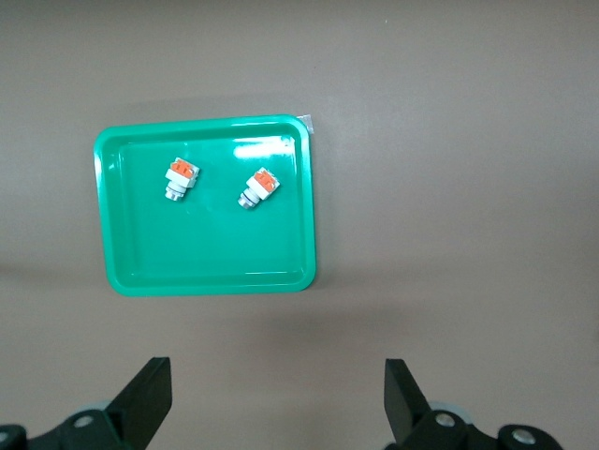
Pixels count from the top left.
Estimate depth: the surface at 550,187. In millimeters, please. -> 536
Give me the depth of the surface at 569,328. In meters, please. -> 0.556
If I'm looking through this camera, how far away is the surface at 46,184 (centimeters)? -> 59.4
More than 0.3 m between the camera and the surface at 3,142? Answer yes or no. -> Yes
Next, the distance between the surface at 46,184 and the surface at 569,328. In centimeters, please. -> 86.7
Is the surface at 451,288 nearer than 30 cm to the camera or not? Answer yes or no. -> No
